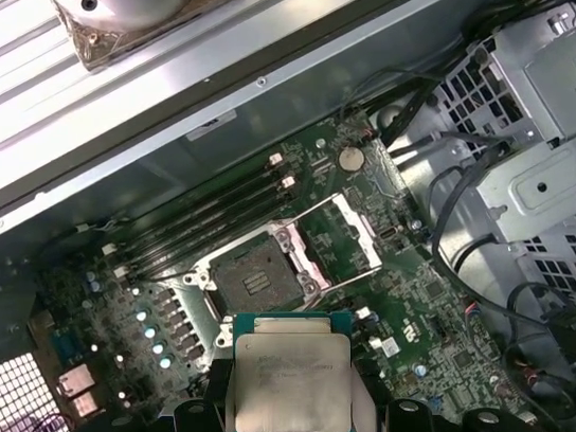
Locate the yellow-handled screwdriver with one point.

This photo doesn't show any yellow-handled screwdriver.

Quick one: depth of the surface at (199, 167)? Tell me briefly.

The distance between the lens and the surface at (199, 167) is 299 mm.

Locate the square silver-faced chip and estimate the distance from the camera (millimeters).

(292, 385), 153 mm

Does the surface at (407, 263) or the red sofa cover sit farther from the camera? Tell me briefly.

This image doesn't seem to have a red sofa cover in it.

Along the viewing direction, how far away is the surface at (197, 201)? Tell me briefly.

The surface at (197, 201) lies at roughly 335 mm from the camera.

